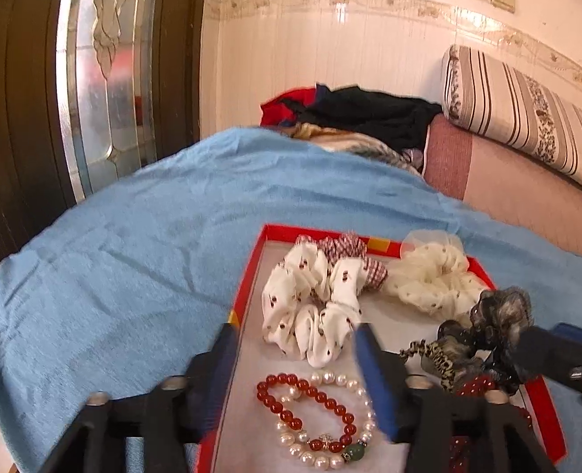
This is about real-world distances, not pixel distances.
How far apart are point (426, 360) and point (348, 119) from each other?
2.192 ft

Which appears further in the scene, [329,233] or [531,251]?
[531,251]

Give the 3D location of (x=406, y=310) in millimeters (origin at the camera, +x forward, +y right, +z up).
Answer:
(232, 108, -68)

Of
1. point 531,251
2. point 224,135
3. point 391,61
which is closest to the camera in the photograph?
point 531,251

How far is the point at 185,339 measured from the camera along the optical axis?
192 mm

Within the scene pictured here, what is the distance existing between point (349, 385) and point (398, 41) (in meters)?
0.95

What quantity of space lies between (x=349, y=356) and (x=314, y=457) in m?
0.08

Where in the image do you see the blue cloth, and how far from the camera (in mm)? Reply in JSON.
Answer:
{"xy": [121, 264], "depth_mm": 254}

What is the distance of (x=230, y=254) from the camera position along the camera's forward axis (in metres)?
0.29

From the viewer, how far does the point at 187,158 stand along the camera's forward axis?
1.834ft

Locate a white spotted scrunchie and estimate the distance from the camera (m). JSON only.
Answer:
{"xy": [312, 298], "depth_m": 0.195}

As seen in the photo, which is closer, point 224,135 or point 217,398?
point 217,398

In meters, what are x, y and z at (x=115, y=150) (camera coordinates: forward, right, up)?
(0.726, -0.567, 0.290)

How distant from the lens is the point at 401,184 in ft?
1.73

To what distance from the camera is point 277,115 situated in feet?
2.70

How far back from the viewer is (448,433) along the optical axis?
0.154 ft

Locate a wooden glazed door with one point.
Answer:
(90, 72)

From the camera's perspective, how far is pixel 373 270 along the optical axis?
23.2cm

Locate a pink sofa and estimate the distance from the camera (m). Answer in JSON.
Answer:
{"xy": [522, 183], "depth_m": 0.480}

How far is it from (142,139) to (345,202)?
2.544 ft

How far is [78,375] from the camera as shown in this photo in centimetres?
14.4

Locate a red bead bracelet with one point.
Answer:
(299, 410)

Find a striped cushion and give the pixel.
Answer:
(543,121)
